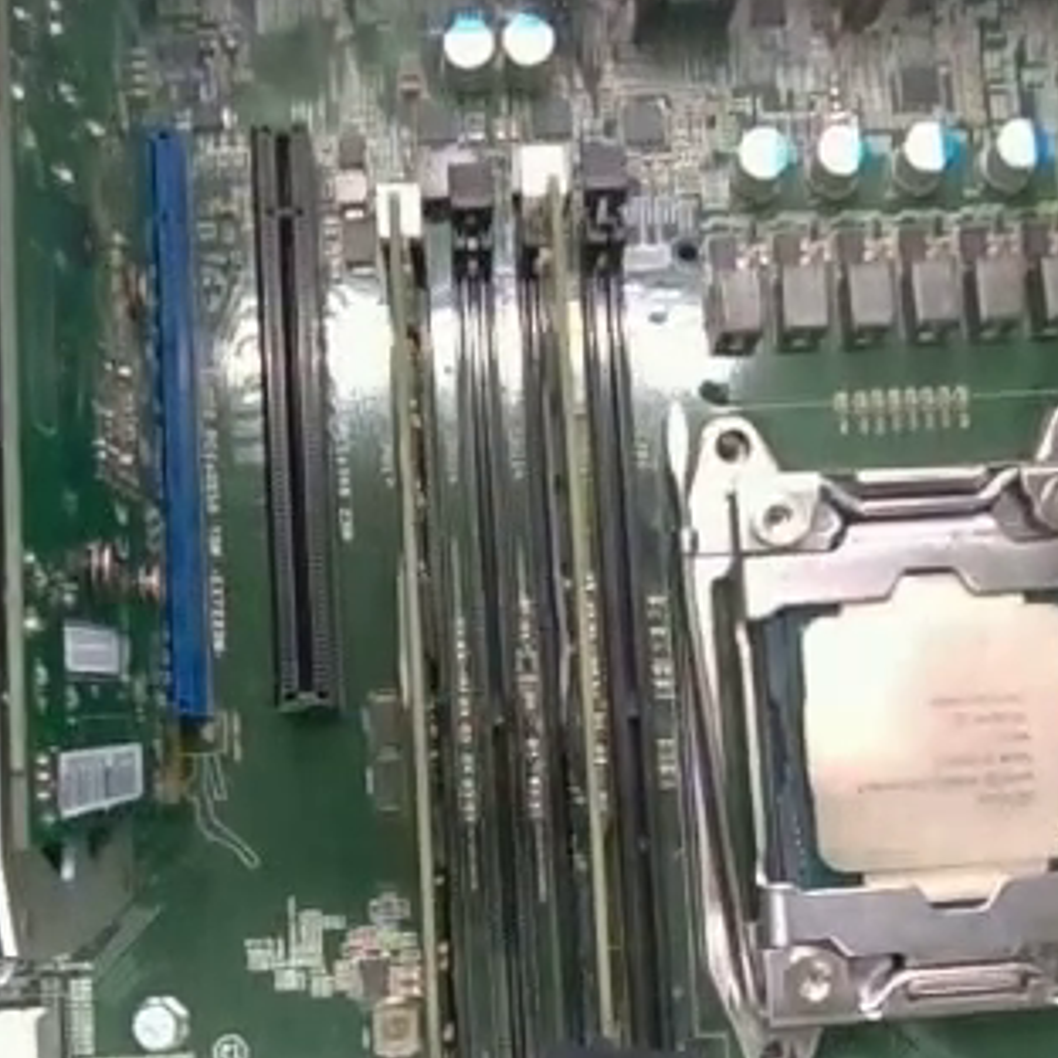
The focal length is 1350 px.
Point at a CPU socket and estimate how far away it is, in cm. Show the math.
Location: (934, 771)
Endpoints: (918, 468), (960, 1013)
Size in the image = √((960 - 918)² + (1013 - 468)²) = 547 px
Physical size ≈ 8.3 cm
Depth = focal length · physical size / size in the image = 1350 · 8.3 / 547 = 20.5 cm
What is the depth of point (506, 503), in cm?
20.9
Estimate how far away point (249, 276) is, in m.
0.21
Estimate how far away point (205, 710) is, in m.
0.20
